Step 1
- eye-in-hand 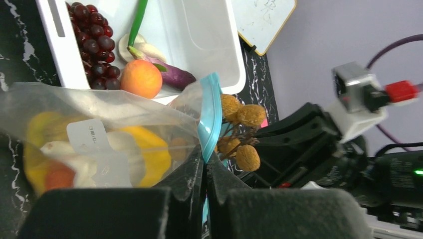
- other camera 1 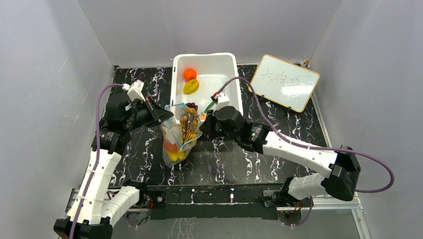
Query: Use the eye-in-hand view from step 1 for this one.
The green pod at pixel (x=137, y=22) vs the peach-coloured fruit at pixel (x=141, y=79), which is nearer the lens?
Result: The peach-coloured fruit
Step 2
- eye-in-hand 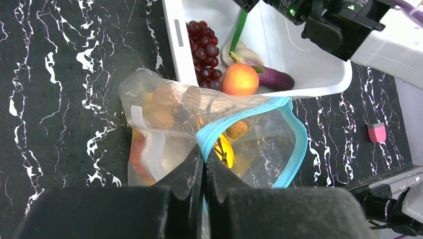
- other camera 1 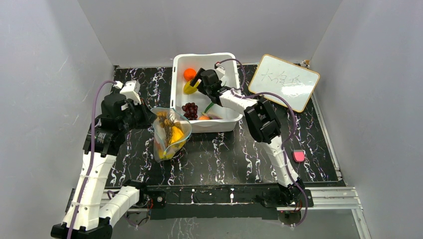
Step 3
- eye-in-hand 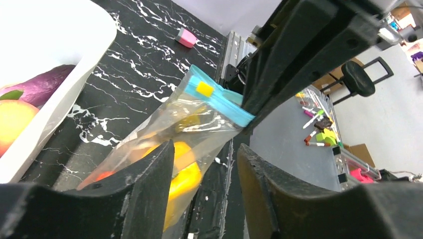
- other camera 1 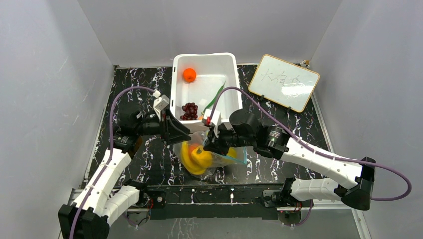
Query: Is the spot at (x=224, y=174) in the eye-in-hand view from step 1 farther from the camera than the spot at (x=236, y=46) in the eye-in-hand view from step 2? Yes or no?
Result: No
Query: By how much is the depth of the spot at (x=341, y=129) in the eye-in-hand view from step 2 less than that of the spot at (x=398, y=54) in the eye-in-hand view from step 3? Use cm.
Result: 182.0cm
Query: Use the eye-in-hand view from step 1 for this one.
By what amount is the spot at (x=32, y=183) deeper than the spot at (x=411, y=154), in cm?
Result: Approx. 6.8cm
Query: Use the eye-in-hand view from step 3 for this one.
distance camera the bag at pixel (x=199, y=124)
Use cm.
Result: Approx. 19.2cm
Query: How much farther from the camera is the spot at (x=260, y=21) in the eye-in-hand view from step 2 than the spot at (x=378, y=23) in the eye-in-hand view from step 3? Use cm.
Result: 36.3cm
